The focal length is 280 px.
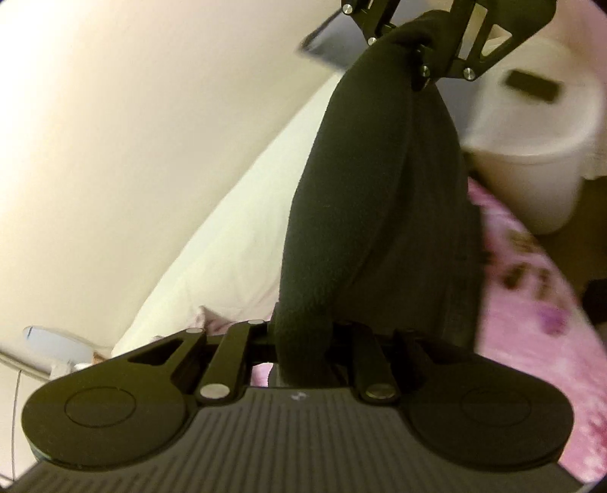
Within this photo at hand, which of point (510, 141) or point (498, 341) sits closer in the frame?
point (498, 341)

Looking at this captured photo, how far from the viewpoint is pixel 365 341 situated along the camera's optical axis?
8.7cm

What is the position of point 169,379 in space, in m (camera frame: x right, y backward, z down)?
(-0.033, -0.061, 0.035)

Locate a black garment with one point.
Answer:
(364, 197)

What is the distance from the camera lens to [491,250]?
42.1cm

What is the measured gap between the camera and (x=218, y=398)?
0.056m

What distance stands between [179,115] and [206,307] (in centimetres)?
54.8

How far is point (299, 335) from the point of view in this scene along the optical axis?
3.68 inches

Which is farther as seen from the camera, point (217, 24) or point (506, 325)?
point (217, 24)

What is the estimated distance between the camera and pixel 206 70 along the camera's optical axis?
0.592 metres

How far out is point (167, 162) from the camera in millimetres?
719

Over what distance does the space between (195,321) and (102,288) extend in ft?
1.649

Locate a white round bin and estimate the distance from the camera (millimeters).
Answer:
(531, 144), 390 millimeters

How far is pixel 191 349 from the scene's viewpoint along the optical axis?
7.9 cm

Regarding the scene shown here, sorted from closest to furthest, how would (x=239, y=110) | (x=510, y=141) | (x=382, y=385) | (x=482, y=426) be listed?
(x=482, y=426), (x=382, y=385), (x=510, y=141), (x=239, y=110)

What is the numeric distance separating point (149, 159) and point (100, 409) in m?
0.801

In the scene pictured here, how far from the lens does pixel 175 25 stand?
492 millimetres

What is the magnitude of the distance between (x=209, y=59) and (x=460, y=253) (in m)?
0.701

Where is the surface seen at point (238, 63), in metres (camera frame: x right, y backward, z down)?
(-0.151, -0.597, -0.446)
